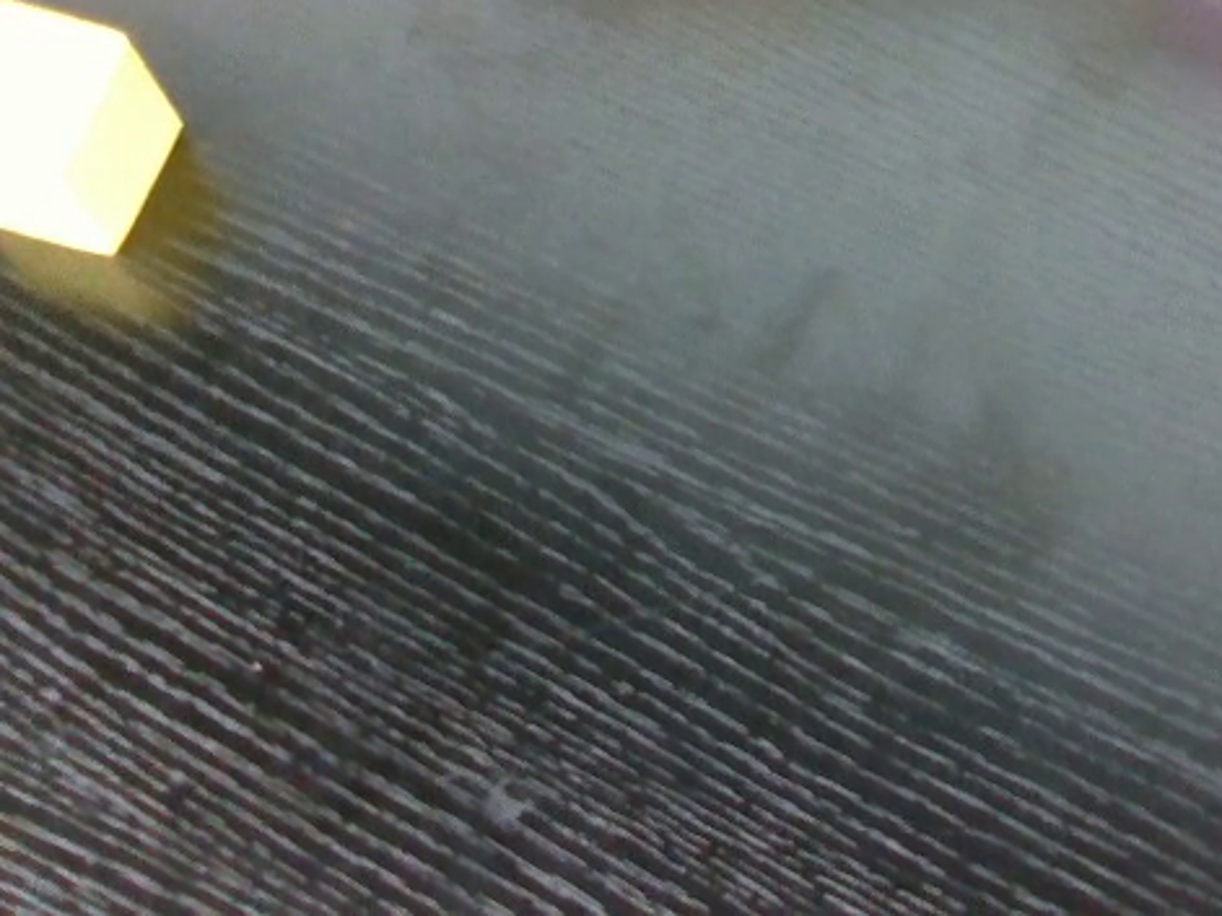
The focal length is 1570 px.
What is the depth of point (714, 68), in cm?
36.9
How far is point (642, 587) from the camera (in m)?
0.318
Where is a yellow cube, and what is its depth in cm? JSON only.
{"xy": [76, 125], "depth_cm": 32.0}
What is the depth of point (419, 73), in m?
0.362
